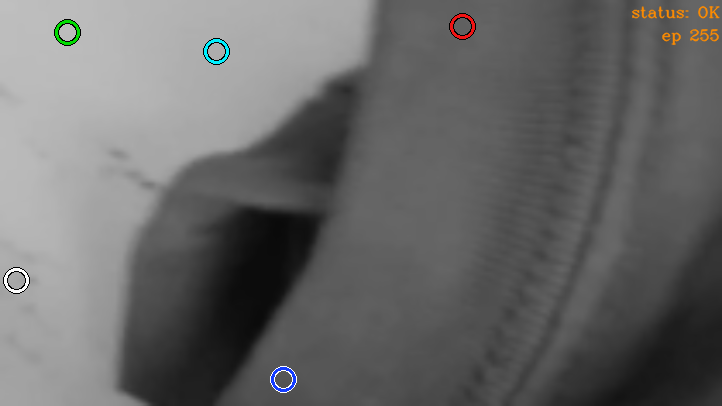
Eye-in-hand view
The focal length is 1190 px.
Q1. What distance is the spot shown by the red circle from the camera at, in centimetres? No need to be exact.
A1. 12 cm

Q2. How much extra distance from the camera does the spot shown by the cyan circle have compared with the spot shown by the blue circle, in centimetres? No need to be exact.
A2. 5 cm

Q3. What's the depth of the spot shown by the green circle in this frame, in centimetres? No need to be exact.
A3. 17 cm

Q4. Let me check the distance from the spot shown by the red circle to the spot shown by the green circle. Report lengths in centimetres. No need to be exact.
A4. 8 cm

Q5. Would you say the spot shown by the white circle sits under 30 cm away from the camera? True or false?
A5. true

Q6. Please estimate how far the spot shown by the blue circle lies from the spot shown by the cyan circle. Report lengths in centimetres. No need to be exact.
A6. 6 cm

